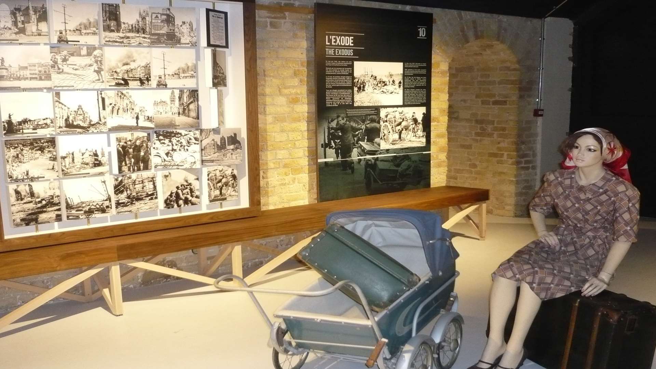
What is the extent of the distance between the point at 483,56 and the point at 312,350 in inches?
209

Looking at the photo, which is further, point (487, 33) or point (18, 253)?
point (487, 33)

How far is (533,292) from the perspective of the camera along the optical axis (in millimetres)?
3328

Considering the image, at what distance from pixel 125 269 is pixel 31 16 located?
2.13 m

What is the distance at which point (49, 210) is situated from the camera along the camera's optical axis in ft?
14.5

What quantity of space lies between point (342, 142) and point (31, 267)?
2.91 metres

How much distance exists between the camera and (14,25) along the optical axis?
4094 mm

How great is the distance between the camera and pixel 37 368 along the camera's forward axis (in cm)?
368

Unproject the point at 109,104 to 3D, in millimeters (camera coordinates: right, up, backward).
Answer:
(-1607, 590, -4535)

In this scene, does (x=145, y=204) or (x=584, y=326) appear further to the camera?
(x=145, y=204)

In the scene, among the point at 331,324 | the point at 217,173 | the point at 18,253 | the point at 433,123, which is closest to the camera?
the point at 331,324

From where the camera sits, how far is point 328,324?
301 centimetres

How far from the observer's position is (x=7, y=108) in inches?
164

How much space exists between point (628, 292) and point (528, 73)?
10.9 ft

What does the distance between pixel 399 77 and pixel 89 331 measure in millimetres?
3707

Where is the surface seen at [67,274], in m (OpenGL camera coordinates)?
(-2.06, -0.71, -4.86)

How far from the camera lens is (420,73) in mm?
6359

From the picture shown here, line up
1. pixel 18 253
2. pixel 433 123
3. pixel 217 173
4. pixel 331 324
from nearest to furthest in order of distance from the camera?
pixel 331 324 → pixel 18 253 → pixel 217 173 → pixel 433 123

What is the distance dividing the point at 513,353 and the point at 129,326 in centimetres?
259

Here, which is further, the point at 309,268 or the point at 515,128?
the point at 515,128

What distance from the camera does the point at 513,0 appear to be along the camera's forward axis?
6.81 metres

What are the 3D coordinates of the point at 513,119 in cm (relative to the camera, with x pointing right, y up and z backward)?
(226, 79, -751)

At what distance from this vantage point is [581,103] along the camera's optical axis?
7.84 m
